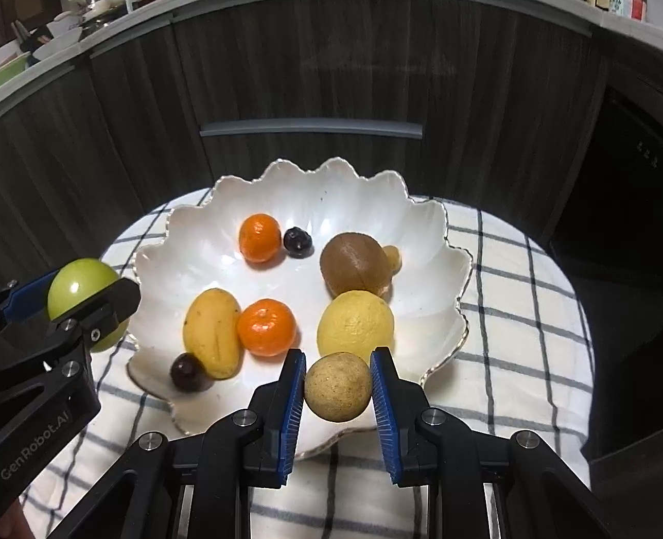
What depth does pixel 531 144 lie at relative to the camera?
60.0cm

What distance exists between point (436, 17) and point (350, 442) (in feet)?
2.301

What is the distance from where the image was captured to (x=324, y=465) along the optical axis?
198 mm

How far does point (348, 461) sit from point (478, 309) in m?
0.179

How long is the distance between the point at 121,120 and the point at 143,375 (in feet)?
3.146

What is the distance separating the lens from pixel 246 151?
801 millimetres

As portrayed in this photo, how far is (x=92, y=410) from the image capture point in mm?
73

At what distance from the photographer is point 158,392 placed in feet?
0.595

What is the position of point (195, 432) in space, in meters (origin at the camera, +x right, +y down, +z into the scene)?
(-0.082, 0.098, 0.161)

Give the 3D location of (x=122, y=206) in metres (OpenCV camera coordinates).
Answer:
(-0.759, -0.230, 0.955)

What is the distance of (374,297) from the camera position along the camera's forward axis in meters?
0.222

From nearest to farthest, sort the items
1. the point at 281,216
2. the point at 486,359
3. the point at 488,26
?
the point at 486,359
the point at 281,216
the point at 488,26

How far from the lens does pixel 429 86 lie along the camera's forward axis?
0.580 m

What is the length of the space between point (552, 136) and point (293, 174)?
640mm

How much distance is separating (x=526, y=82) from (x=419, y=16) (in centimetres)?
26.5

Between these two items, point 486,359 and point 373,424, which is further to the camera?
point 486,359

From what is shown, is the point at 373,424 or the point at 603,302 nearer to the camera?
the point at 373,424

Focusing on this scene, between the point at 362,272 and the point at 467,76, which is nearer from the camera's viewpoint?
the point at 362,272

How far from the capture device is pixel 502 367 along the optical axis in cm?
23.3

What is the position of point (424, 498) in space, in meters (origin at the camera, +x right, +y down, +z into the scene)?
(0.065, 0.160, 0.173)

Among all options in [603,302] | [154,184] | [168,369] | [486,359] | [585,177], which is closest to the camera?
[168,369]

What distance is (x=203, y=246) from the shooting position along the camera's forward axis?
312mm
